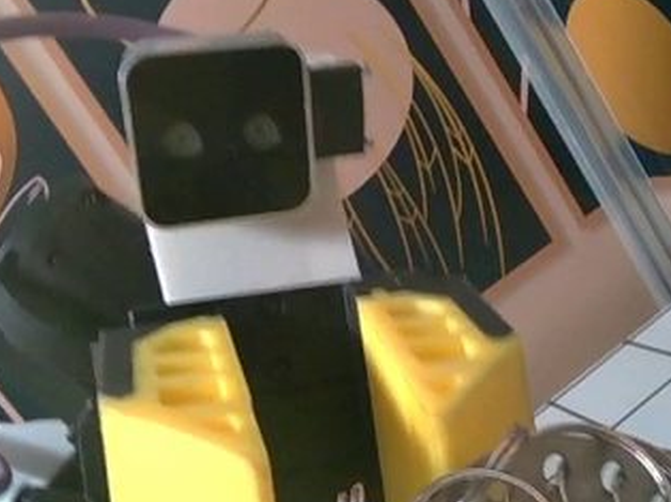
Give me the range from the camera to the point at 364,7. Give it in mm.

818

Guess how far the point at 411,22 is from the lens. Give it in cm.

83.0

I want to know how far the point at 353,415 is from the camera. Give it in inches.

8.0

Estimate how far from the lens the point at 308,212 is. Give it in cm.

21.1

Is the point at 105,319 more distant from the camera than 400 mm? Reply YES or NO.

NO

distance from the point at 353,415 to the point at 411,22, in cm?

68.4

